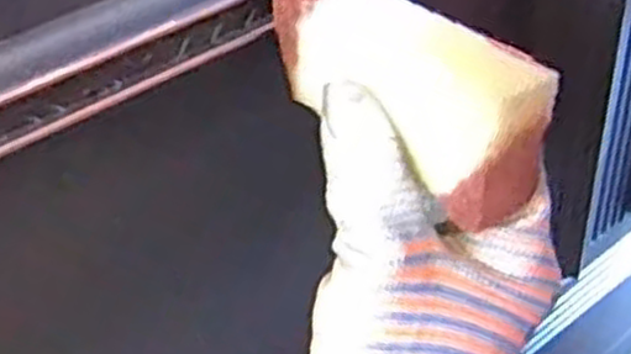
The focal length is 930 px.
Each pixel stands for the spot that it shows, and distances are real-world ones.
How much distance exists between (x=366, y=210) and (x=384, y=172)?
0.040 feet

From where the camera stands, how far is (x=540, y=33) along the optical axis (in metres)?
0.398

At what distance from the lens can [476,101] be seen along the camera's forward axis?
0.251m

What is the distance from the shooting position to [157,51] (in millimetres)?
269

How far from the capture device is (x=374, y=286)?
24.8cm

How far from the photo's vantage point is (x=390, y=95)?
0.266 meters

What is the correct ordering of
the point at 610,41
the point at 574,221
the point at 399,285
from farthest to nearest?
1. the point at 574,221
2. the point at 610,41
3. the point at 399,285

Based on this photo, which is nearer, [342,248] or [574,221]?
[342,248]

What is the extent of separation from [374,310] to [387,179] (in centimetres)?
3.7

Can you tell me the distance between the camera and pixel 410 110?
26.3 centimetres

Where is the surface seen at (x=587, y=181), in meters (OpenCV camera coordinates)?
(0.127, 0.002, 0.432)

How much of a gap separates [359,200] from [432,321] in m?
0.039

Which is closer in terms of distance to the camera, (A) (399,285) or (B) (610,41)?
(A) (399,285)

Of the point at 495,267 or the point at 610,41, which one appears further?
the point at 610,41

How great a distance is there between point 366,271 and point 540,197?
0.057 metres

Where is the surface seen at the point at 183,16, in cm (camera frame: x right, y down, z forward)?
(-3.7, -4.5, 26.7)

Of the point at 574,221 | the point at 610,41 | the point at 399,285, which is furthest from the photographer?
the point at 574,221

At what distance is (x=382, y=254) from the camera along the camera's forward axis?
0.817ft

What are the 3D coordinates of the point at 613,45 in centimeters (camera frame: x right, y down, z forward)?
(12.5, -5.5, 38.9)

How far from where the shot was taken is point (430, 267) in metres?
0.254

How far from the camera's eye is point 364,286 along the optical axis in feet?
0.819

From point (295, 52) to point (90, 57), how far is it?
62mm

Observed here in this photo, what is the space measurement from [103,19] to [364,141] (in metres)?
0.079
